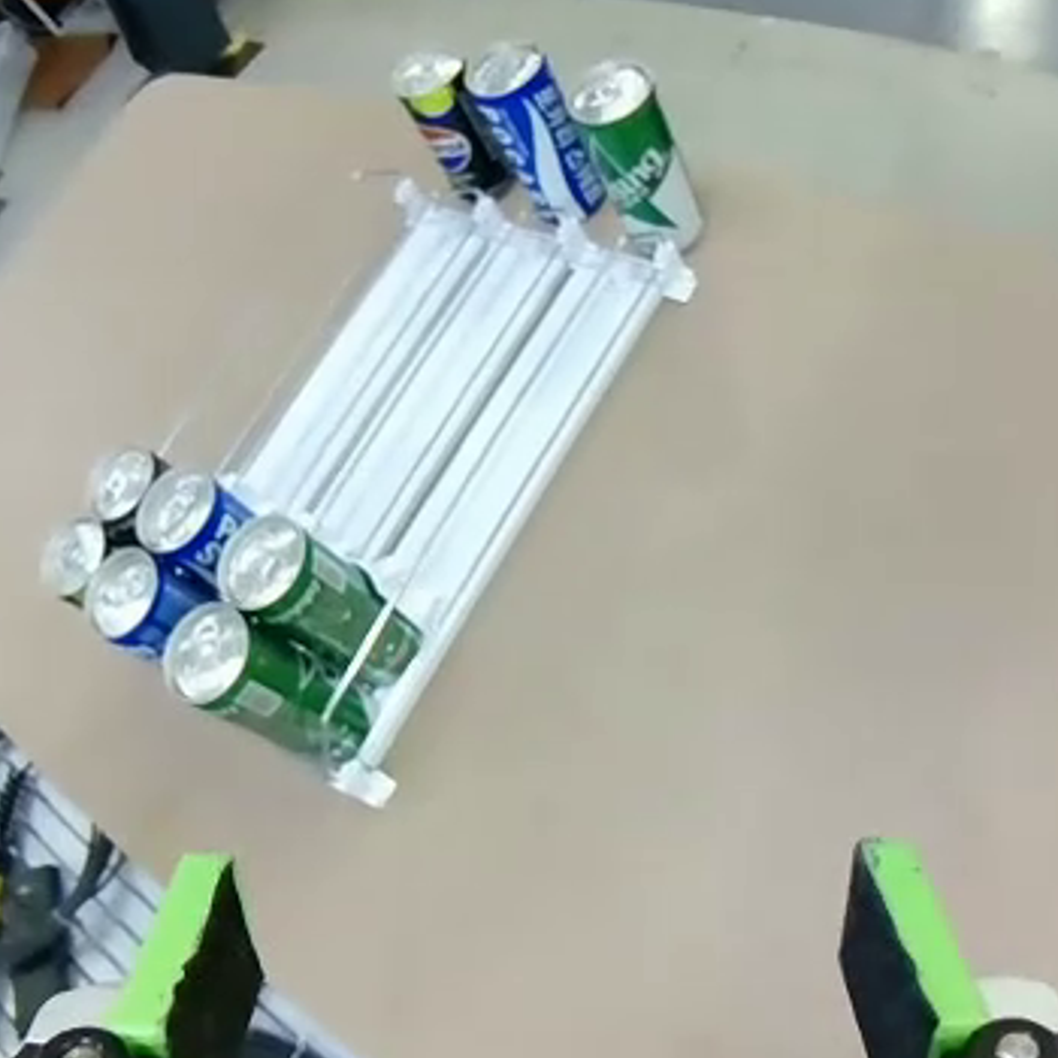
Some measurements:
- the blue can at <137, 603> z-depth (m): 0.548
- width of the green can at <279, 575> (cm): 4.8
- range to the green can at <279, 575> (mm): 524
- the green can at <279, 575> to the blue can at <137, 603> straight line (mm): 91
